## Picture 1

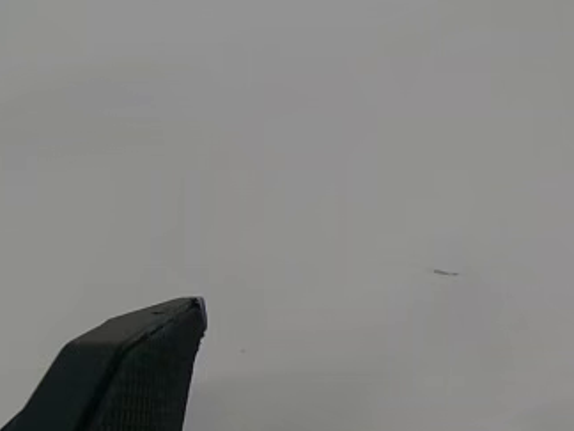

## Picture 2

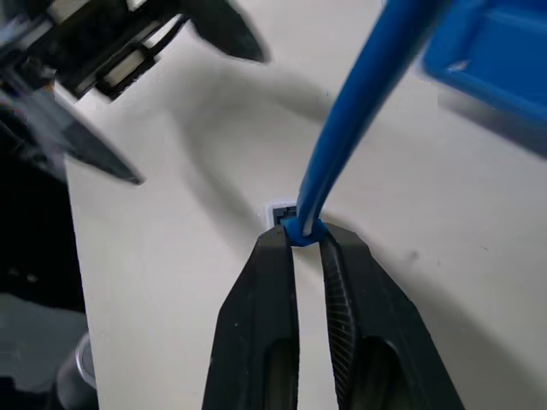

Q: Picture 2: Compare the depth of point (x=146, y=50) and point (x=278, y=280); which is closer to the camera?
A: Point (x=278, y=280).
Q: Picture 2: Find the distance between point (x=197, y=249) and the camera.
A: 7.6 inches.
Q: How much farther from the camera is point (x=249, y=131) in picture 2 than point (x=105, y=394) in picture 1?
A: 5.9 inches.
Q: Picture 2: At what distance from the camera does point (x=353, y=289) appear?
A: 2.6 inches.
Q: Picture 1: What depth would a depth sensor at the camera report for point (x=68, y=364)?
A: 3.0 inches.
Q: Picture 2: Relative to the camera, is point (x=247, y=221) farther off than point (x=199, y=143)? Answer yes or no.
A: No.
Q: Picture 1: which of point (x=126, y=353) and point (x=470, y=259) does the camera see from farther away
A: Point (x=470, y=259).
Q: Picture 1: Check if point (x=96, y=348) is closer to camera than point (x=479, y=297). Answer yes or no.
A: Yes.
